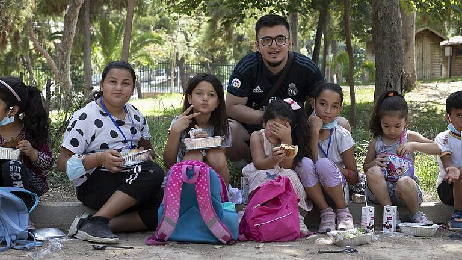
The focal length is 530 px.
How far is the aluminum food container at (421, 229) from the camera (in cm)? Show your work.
Edge pixels: (398, 225), (439, 228)
True span ≈ 30.6 cm
Span in pixels = √((439 - 398)² + (228 - 225)²) = 41 px
Distance from the camera = focal length · true span / span in pixels = 530 · 30.6 / 41 = 395.6 cm
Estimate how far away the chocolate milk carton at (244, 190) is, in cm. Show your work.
Edge pixels: (244, 177), (245, 204)
True span ≈ 21.8 cm
Span in pixels = √((245 - 244)² + (204 - 177)²) = 27 px
Distance from the camera = focal length · true span / span in pixels = 530 · 21.8 / 27 = 427.9 cm
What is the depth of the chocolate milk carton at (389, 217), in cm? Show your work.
Edge pixels: (390, 205), (390, 232)
True span ≈ 20.6 cm
Span in pixels = 232 - 205 = 27 px
Distance from the camera = focal length · true span / span in pixels = 530 · 20.6 / 27 = 404.4 cm
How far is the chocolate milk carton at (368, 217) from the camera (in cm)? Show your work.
Edge pixels: (367, 205), (367, 232)
True span ≈ 19.6 cm
Span in pixels = 232 - 205 = 27 px
Distance from the camera = focal length · true span / span in pixels = 530 · 19.6 / 27 = 384.7 cm
